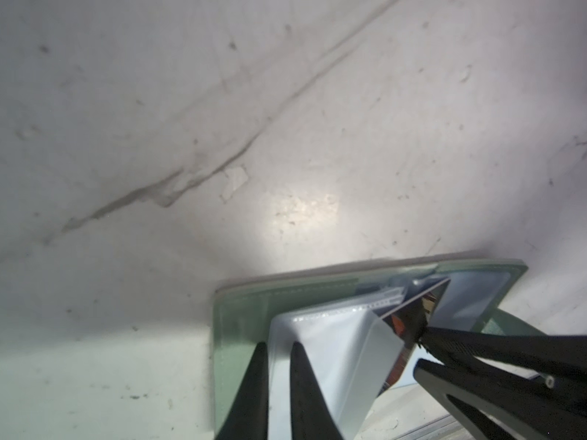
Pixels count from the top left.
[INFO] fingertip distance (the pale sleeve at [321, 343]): 26 mm
